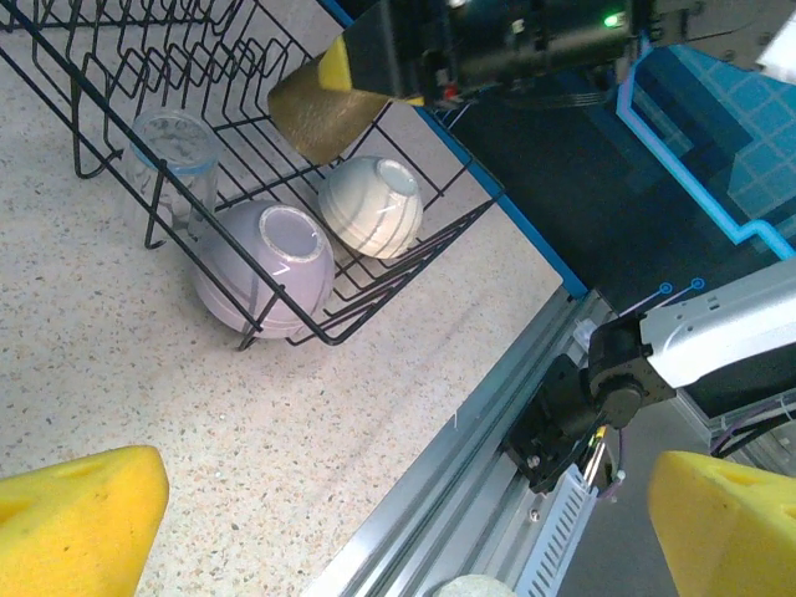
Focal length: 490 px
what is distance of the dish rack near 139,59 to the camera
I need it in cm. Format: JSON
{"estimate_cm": 47.5}
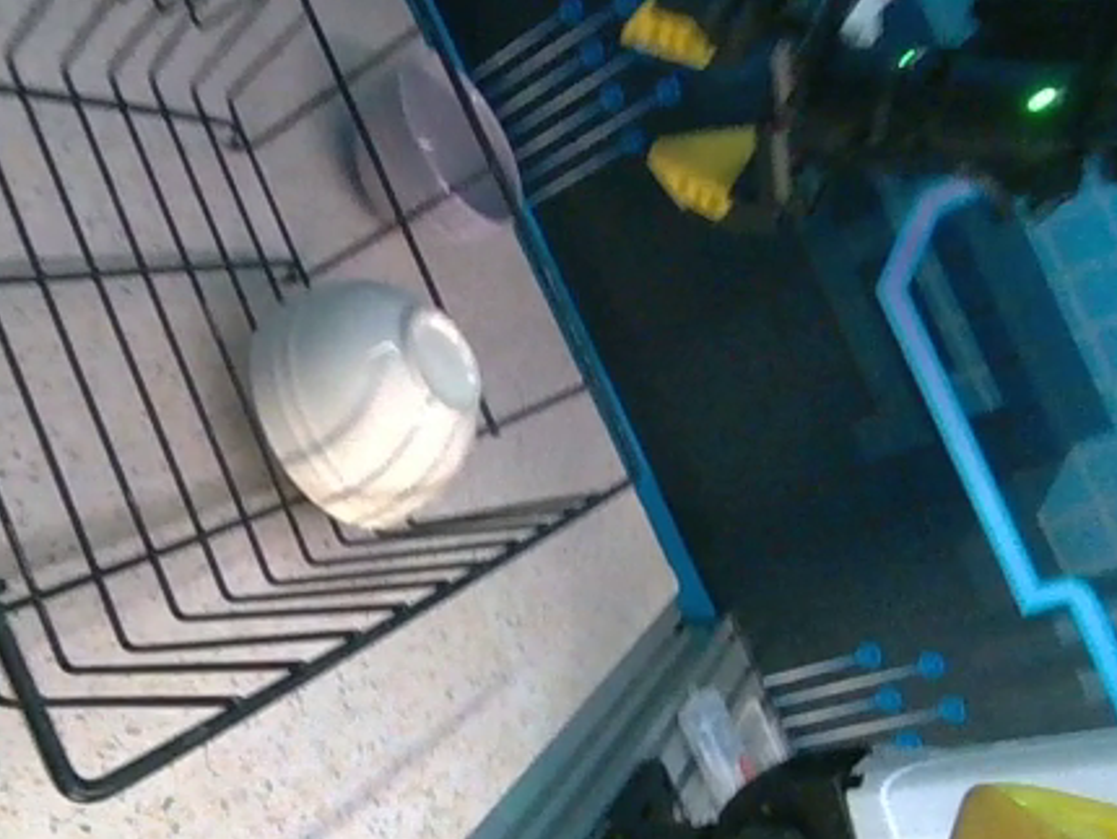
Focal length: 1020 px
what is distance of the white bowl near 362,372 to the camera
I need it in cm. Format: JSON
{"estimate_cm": 42.3}
